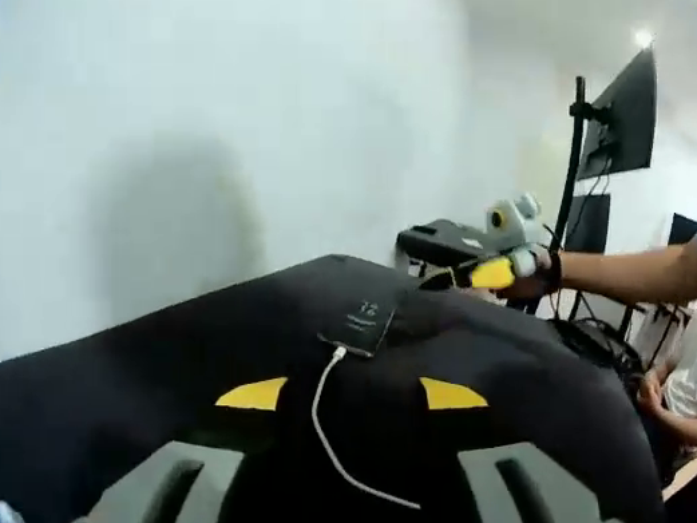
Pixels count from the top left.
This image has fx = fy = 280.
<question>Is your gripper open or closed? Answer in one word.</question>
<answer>Open</answer>
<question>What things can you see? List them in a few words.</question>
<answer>Phone, white cable, black-covered table, monitors, another gripper, person's arm</answer>
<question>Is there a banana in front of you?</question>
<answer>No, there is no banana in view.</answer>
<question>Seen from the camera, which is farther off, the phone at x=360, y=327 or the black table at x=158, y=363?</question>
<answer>phone</answer>
